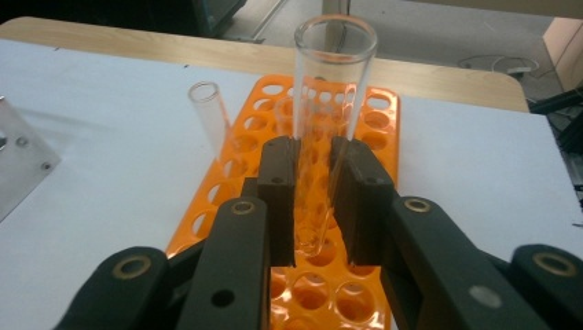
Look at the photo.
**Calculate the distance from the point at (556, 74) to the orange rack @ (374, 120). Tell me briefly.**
About 172.1 centimeters.

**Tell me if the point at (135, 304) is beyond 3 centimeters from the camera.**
yes

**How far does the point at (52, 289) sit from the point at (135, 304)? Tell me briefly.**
About 21.8 centimeters.

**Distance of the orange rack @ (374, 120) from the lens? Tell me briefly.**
It's roughly 23.4 centimeters from the lens.

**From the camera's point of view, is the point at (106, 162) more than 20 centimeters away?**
yes

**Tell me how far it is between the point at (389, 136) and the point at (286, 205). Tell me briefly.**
16.0 centimeters or so.

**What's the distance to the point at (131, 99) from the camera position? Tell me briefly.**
Close to 33.3 centimeters.

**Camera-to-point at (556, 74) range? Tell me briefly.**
Estimated at 141.1 centimeters.

